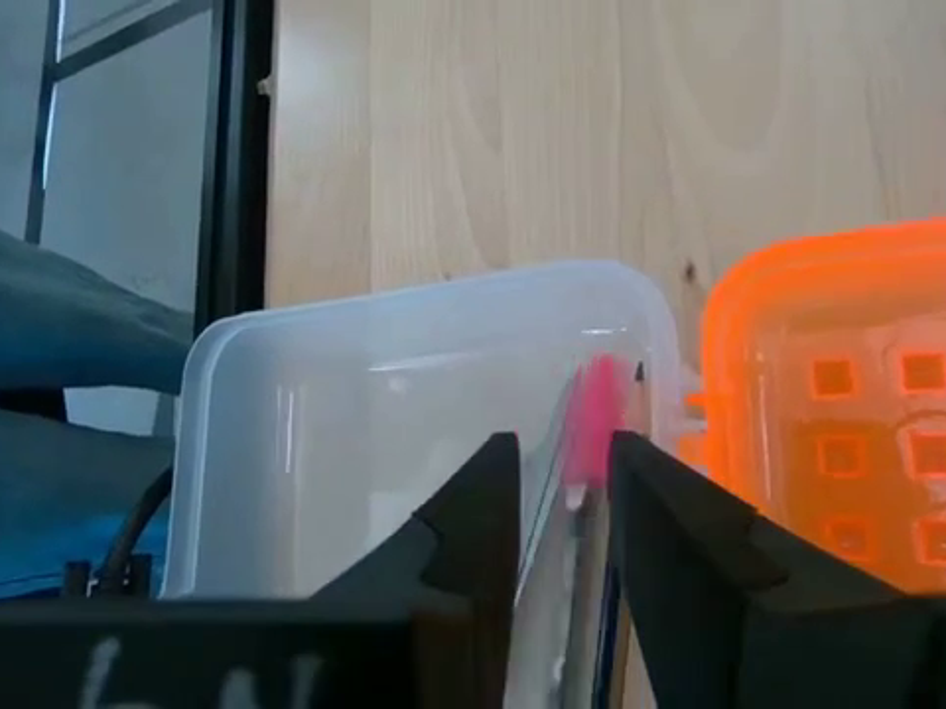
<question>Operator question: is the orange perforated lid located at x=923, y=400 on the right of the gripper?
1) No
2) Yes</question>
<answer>2) Yes</answer>
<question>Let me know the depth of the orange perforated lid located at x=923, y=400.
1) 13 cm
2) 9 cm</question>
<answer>1) 13 cm</answer>
